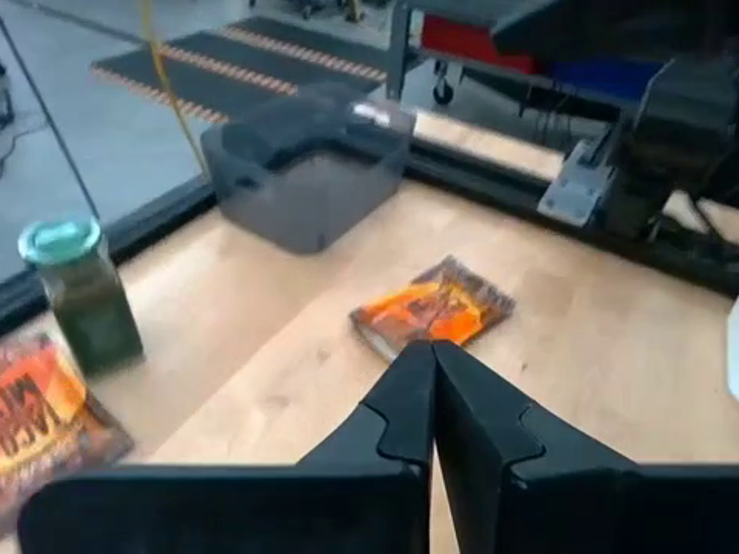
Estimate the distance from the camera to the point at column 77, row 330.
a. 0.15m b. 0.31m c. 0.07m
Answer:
b
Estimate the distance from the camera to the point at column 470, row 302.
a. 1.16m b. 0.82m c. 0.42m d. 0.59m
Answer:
c
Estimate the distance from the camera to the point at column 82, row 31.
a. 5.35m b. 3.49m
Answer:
b
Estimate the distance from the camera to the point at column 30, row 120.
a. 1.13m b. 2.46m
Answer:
b
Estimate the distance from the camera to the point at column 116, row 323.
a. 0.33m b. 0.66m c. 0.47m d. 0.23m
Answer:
a
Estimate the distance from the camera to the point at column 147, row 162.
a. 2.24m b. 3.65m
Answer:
a
